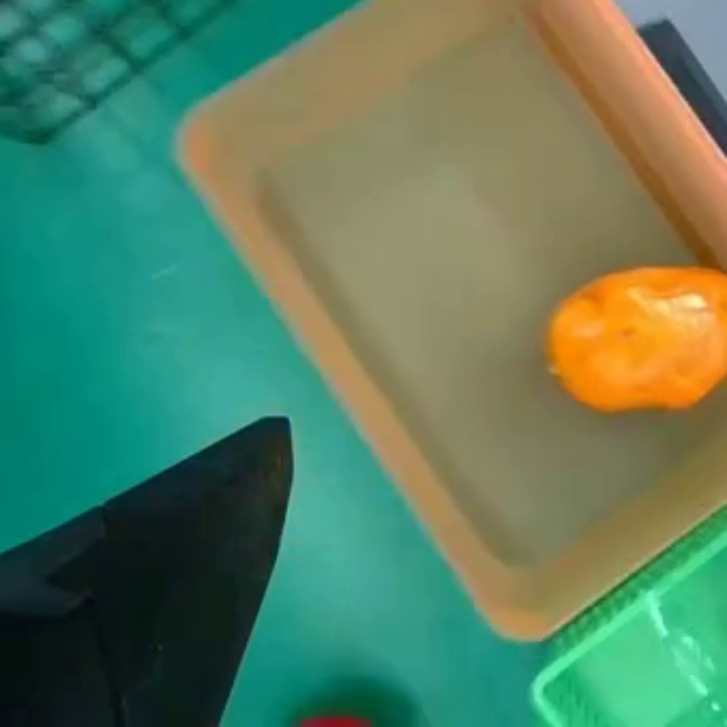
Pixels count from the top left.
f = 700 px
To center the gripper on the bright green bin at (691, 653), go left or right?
Right for the bright green bin at (691, 653).

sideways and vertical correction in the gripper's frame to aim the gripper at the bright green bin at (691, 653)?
Move the gripper 9.6 centimetres to the right and 20.5 centimetres down.

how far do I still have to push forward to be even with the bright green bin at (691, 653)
Approximately 16.4 centimetres.

